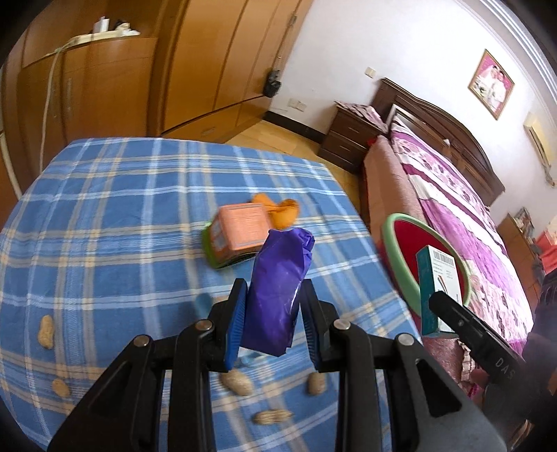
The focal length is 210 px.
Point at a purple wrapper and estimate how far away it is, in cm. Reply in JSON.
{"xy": [283, 261], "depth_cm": 11.8}
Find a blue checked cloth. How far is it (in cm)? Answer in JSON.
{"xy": [101, 242], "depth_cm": 17.6}
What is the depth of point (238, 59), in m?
0.887
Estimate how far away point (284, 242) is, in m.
0.123
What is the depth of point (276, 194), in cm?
33.0
